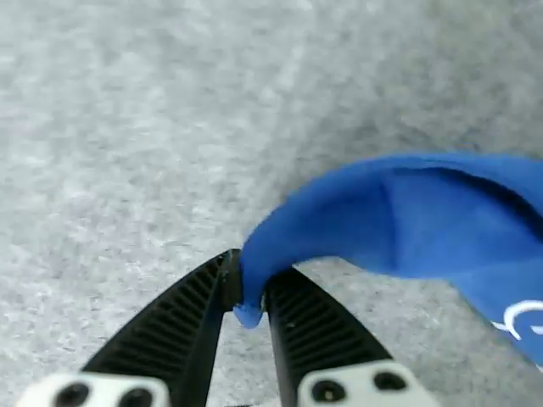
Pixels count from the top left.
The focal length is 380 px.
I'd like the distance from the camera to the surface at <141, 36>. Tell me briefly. 122 millimetres or so.
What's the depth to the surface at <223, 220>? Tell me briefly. 155 millimetres or so.
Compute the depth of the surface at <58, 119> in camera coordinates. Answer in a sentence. The depth is 135 millimetres.
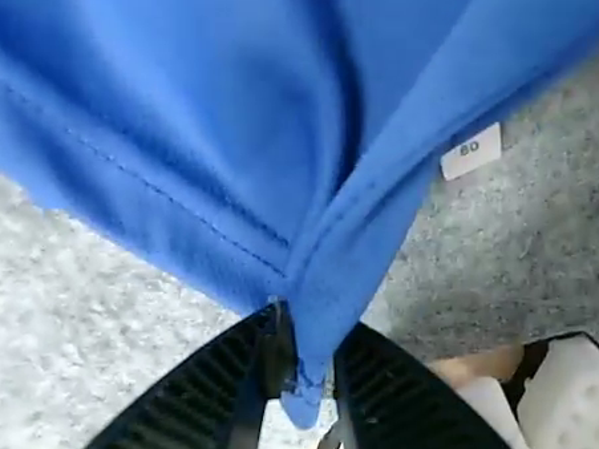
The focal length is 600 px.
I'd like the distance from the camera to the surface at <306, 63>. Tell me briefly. 129 millimetres or so.
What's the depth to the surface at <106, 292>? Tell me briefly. 159 millimetres or so.
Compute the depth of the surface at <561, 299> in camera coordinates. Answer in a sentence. The depth is 165 millimetres.
